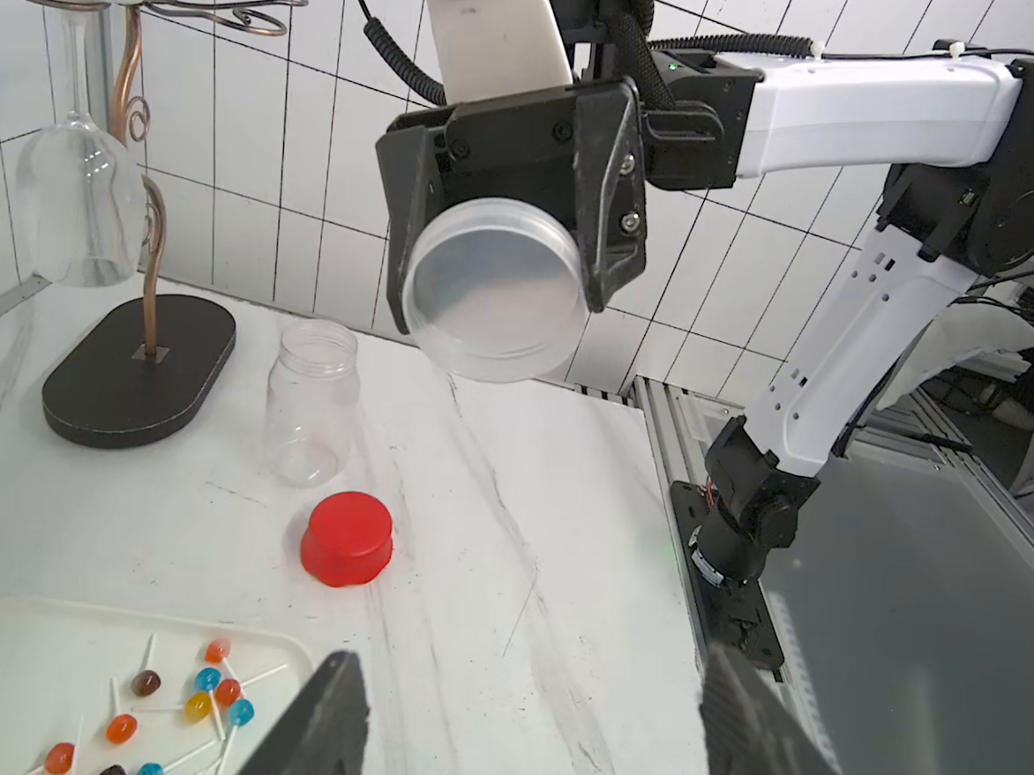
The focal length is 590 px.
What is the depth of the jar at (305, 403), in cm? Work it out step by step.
Physical size: about 7.3 cm
Edge pixels: (267, 400), (356, 407)
Size in pixels = sqrt((356 - 267)^2 + (407 - 400)^2) = 89 px
Distance from the camera = focal length * physical size / size in pixels = 590 * 7.3 / 89 = 48.4 cm
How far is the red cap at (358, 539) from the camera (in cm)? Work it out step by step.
Physical size: about 6.7 cm
Edge pixels: (302, 539), (391, 539)
Size in pixels = 391 - 302 = 89 px
Distance from the camera = focal length * physical size / size in pixels = 590 * 6.7 / 89 = 44.4 cm
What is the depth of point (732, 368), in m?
0.841
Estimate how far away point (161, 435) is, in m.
0.515
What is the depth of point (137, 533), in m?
0.443
